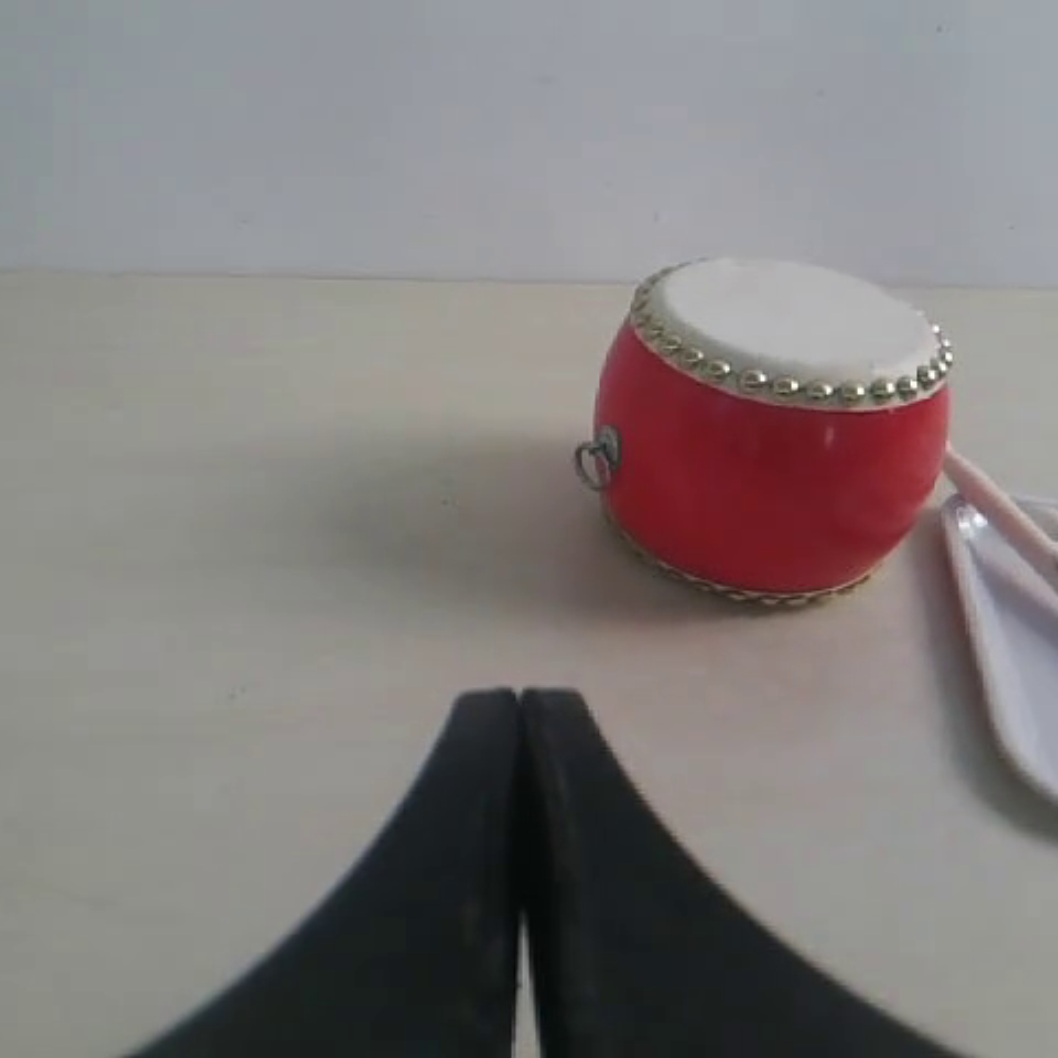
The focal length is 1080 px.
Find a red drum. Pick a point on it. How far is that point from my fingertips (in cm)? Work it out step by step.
Where the fingertips would meet: pixel (522, 768), depth: about 12.0 cm
Red drum: pixel (763, 457), depth: about 38.9 cm
Forward = object depth - fingertip depth = 38.9 - 12.0 = 26.9 cm
Right of the fingertips: about 9.0 cm
Down from the fingertips: about -4.0 cm
Distance = sqrt(forward^2 + right^2 + down^2) = sqrt(26.9^2 + 9.0^2 + (-4.0)^2) = 28.6 cm
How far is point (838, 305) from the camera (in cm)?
43.0
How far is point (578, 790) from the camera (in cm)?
9.2
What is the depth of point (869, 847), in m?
0.341
